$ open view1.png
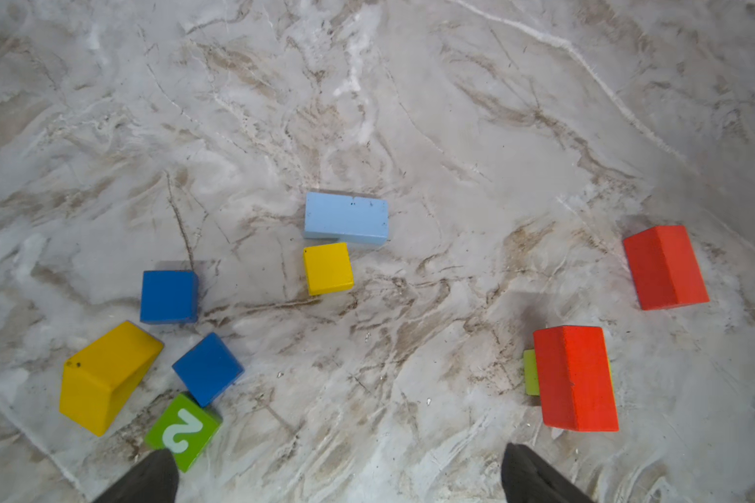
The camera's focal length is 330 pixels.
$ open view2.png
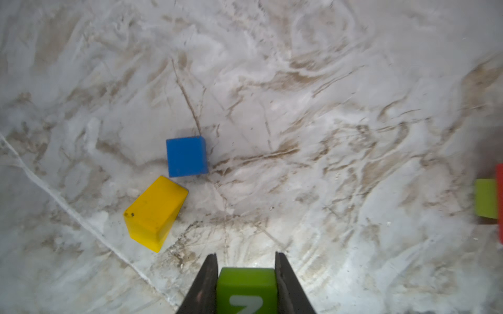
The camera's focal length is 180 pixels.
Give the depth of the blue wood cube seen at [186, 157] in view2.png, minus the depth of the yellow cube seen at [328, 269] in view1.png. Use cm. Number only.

-8.1

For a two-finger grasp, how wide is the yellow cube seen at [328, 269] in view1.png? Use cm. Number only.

3.1

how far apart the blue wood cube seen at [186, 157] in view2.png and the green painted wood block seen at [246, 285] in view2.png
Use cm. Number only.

10.2

